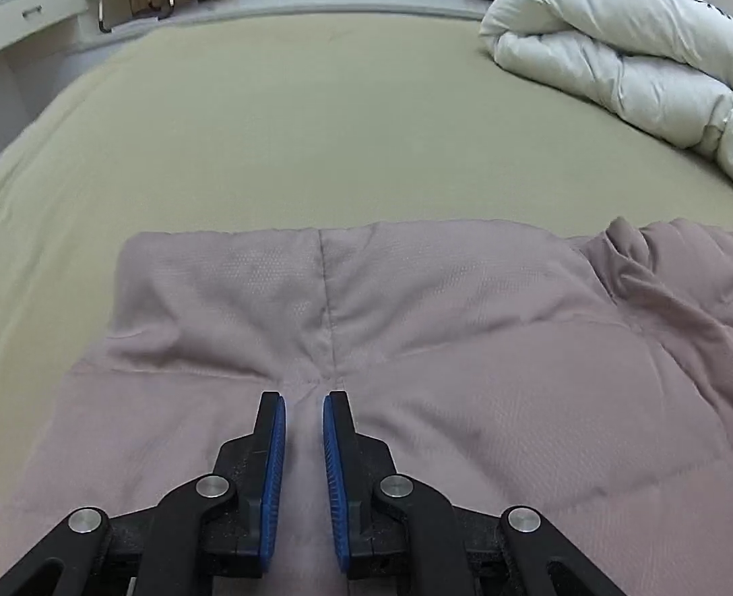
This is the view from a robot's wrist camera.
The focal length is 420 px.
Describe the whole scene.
A black two-fingered gripper with blue pads is held open over a mauve quilted item. The item lies on a yellowish-green sheet that covers what looks like a bed. A puffy white quilt is bunched up at the upper right, and part of some white furniture shows at the upper left.

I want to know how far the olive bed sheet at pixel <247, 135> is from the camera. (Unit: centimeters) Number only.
36.1

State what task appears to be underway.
The gripper seems to be about to handle or fold the padded pinkish fabric item.

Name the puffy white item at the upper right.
A folded quilt or comforter

